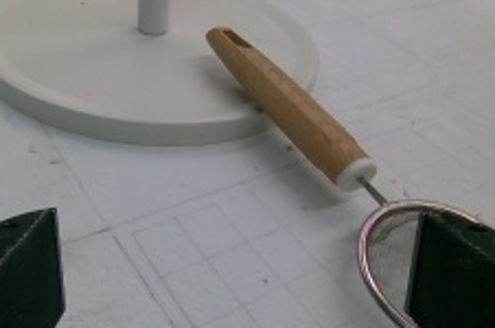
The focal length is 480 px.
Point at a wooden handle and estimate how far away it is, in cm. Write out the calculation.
Location: (307, 123)
Edge pixels: (275, 119), (303, 92)
Size in the image = √((303 − 275)² + (119 − 92)²) = 39 px
True size ≈ 1.8 cm
Distance from the camera = focal length × true size / size in the image = 480 × 1.8 / 39 = 22.2 cm
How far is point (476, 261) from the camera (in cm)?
7.7
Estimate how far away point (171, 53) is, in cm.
27.6
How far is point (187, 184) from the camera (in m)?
0.21
